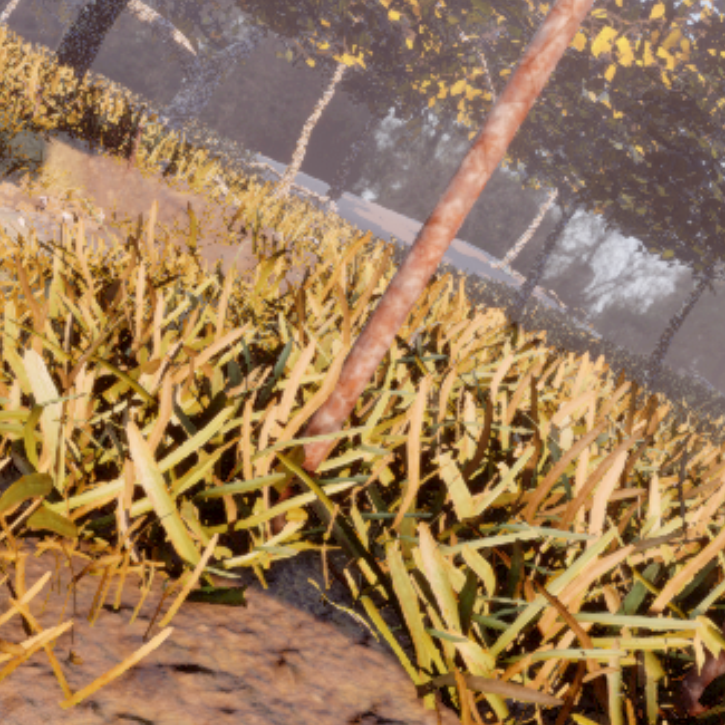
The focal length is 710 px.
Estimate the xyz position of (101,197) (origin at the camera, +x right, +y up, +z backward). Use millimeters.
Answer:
(-5274, 3316, -14029)

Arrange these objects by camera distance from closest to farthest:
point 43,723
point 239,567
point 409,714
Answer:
point 43,723
point 409,714
point 239,567

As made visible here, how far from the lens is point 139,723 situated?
2274mm

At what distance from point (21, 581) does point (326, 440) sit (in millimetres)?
1559

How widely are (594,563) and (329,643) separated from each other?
1.23m

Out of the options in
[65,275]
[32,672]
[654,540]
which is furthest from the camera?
[65,275]

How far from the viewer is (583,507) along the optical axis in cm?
378

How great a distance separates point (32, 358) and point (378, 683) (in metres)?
2.13

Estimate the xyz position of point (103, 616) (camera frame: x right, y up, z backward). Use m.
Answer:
(-1.04, -1.01, -2.82)

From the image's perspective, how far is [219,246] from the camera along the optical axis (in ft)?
47.6

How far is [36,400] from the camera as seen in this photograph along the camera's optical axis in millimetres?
3225

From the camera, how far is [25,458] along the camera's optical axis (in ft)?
11.1

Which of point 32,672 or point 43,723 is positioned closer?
point 43,723

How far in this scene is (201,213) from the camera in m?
14.9

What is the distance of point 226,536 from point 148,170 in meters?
12.8

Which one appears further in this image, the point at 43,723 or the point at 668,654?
the point at 668,654

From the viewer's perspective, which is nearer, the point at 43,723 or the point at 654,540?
the point at 43,723

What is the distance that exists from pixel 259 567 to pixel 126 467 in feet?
3.05

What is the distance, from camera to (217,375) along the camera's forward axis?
13.1ft

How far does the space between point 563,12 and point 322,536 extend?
275 cm

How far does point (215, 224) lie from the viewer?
14834 millimetres

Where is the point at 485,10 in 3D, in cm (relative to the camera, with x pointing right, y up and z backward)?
(688, 2011, -4078)

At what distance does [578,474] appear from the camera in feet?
12.6
